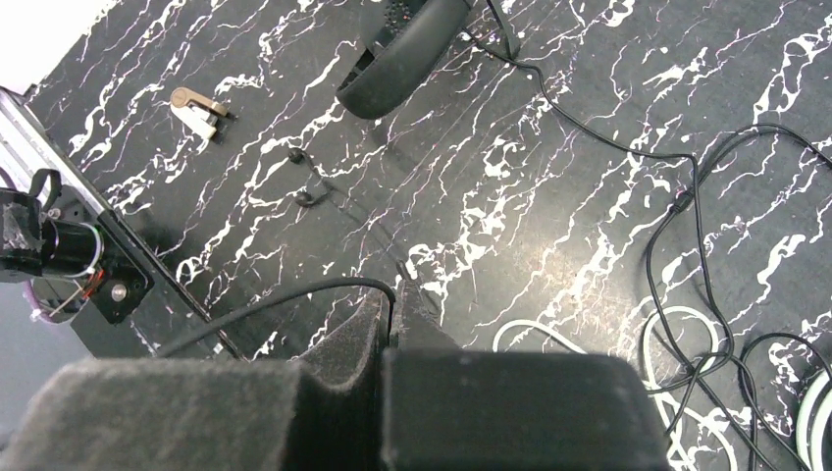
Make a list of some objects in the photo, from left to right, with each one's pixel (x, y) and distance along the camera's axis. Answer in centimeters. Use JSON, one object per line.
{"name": "beige clip", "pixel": [183, 96], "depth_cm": 48.9}
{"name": "black earphones", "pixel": [296, 155], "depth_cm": 46.9}
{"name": "black headset", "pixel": [404, 40], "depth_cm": 31.6}
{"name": "white cable", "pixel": [806, 405], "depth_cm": 32.6}

